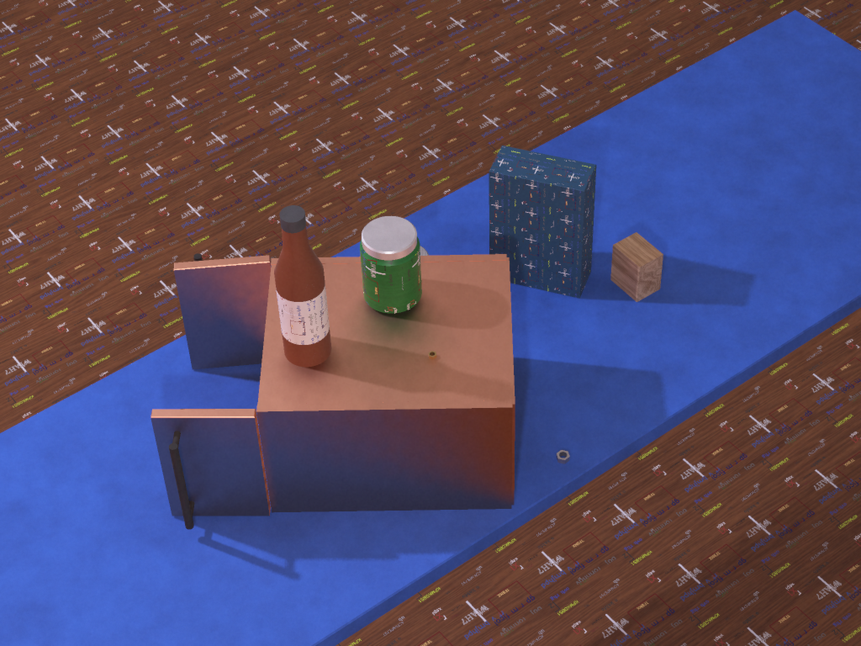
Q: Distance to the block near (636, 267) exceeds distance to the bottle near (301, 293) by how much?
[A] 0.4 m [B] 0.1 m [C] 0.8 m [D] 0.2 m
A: A
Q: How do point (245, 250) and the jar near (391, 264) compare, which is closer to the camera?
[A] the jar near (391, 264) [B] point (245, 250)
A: A
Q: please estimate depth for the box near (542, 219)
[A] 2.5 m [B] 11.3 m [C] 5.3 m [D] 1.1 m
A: A
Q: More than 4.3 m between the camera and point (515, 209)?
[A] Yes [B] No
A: B
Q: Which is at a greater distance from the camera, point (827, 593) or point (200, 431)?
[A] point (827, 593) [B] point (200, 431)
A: A
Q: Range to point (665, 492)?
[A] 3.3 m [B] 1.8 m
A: A
